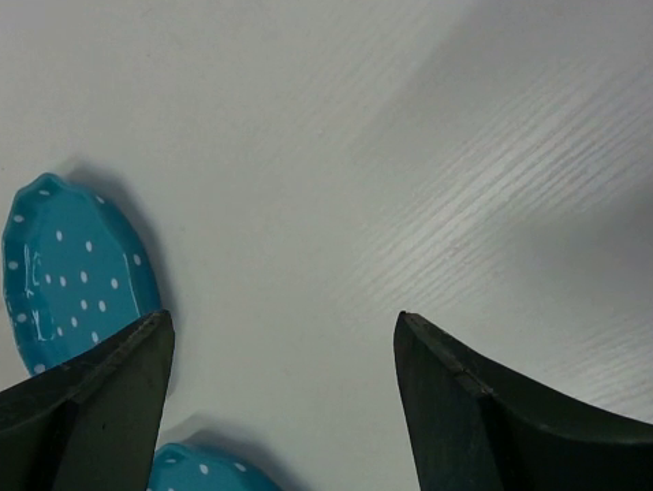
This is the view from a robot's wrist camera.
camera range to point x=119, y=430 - 4.0in.
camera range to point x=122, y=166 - 13.6in.
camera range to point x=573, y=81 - 7.5in.
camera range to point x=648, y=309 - 7.4in.
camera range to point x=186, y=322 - 13.1in.
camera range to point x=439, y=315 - 9.1in.
